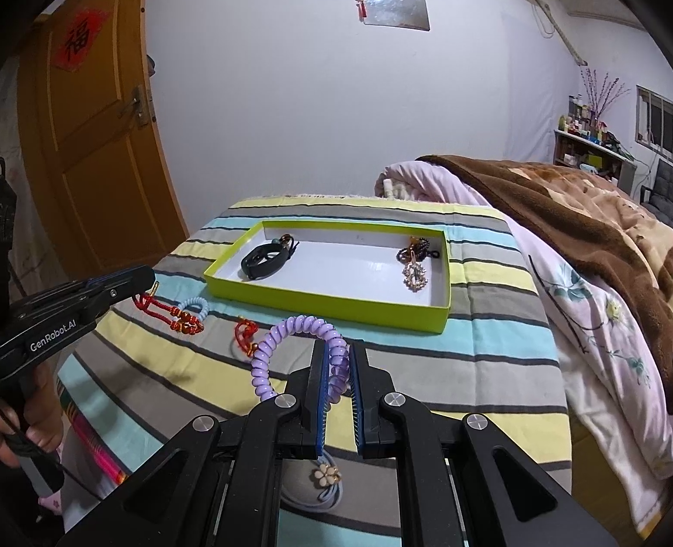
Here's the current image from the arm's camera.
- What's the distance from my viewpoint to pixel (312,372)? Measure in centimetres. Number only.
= 8.9
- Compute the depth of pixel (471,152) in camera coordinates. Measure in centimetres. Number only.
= 143.5
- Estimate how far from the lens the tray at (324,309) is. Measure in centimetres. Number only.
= 26.1
